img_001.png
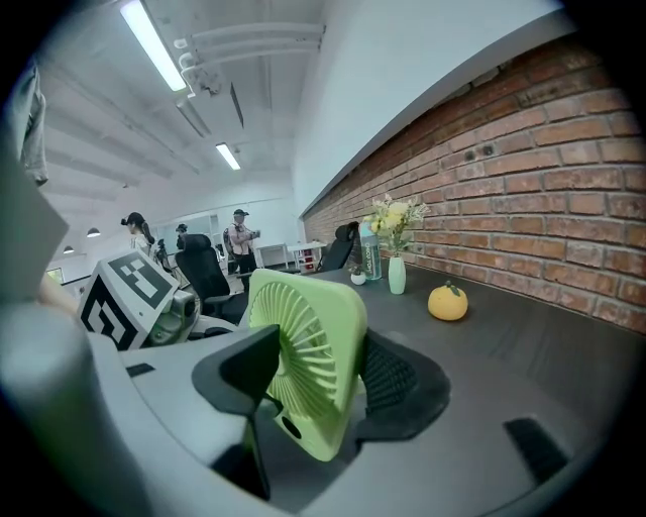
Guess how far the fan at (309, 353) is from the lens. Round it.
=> about 9 centimeters
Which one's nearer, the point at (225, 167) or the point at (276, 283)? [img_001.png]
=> the point at (276, 283)
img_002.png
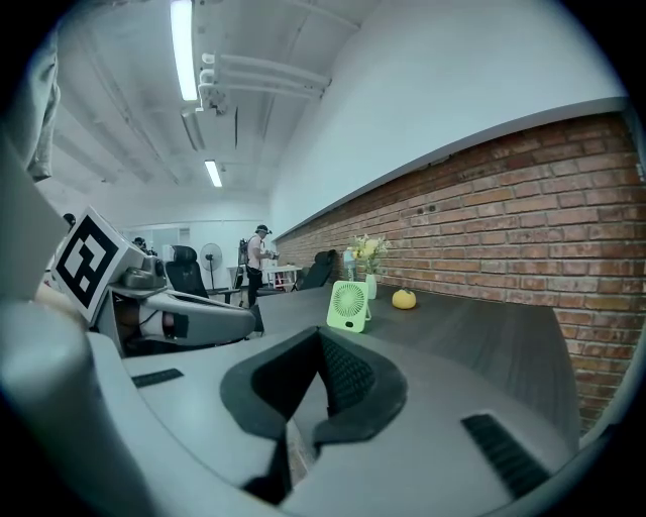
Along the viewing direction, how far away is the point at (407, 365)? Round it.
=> about 27 centimeters
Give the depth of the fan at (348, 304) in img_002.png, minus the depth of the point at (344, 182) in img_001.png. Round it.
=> -88 centimeters
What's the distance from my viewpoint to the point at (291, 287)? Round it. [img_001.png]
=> about 10 centimeters
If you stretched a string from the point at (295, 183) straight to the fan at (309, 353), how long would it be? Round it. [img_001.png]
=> about 427 centimeters
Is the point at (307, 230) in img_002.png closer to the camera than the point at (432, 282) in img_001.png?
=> no
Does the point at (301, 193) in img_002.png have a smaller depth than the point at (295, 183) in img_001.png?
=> yes
